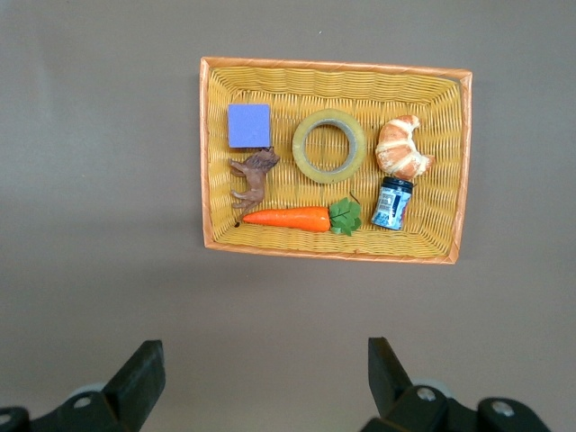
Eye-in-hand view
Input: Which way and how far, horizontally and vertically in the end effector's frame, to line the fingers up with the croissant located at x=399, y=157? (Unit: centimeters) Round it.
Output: right 18 / up 11
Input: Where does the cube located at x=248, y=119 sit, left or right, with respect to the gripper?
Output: left
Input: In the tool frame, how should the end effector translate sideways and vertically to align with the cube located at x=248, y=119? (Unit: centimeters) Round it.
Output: left 4 / up 16
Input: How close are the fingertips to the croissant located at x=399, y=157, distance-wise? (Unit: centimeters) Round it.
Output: 43
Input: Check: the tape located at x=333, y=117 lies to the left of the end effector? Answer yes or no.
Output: No
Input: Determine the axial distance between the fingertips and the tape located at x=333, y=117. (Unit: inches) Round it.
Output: 15
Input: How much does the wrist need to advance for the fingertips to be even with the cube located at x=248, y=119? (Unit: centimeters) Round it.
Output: 36
